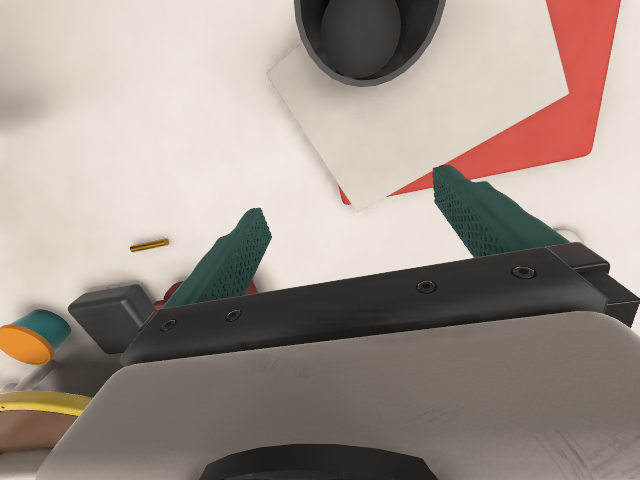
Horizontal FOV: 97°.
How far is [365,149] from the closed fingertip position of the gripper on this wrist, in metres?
0.19

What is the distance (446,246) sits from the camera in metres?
0.42

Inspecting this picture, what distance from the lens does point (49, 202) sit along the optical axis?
0.44 m

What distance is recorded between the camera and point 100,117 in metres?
0.37

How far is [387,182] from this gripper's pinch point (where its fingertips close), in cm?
19.7

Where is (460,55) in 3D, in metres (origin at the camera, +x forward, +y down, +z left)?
(0.290, -0.190, -0.145)

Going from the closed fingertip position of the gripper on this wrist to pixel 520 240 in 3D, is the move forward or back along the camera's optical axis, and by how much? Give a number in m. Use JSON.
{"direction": "back", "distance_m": 0.096}

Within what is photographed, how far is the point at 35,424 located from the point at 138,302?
260mm

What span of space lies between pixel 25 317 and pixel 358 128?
2.318 feet

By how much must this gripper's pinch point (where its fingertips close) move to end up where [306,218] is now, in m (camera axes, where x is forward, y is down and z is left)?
(0.235, -0.009, 0.037)

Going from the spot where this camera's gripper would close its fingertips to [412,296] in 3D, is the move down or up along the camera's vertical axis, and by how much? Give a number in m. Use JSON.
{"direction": "down", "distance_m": 0.036}

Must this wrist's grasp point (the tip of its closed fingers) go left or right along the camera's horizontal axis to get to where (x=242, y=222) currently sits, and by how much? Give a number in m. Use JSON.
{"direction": "left", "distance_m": 0.063}

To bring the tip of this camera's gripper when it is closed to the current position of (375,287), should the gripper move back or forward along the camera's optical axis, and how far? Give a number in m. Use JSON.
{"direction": "back", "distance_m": 0.113}

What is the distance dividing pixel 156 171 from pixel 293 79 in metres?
0.24

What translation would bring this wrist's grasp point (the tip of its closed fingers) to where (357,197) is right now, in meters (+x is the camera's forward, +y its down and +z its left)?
(0.190, -0.034, -0.033)

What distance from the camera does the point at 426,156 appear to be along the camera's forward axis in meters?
0.34

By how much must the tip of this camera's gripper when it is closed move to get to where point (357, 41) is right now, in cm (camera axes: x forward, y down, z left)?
(10.4, -18.0, -2.2)

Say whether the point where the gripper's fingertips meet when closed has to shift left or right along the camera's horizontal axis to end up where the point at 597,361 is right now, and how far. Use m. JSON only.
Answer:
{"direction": "right", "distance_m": 0.025}

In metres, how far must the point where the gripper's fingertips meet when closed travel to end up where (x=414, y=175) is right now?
0.21

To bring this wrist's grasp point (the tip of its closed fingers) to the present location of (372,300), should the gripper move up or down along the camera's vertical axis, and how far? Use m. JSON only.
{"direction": "down", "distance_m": 0.037}
